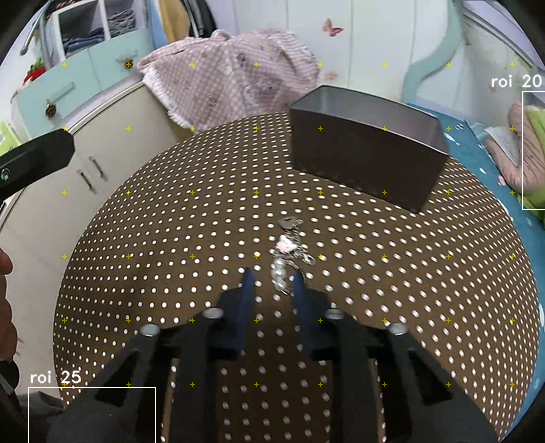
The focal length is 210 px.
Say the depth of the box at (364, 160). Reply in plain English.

The camera's distance to the box at (364, 160) comes out to 6.3 in.

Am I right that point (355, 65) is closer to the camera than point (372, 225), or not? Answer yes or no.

no

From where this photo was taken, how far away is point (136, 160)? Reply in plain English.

From where the picture was taken, point (136, 160) is about 30.3 in away.

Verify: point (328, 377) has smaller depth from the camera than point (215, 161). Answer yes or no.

yes

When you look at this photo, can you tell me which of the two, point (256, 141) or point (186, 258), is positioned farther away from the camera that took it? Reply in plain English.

Between point (256, 141) and point (186, 258), the greater distance from the camera belongs to point (256, 141).

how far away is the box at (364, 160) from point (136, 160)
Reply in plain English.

The actual distance between point (136, 160) and the box at (364, 160) is close to 37.1 in.

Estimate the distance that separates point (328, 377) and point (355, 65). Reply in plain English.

The estimated distance from point (355, 65) to point (328, 377) is 58.9 in.

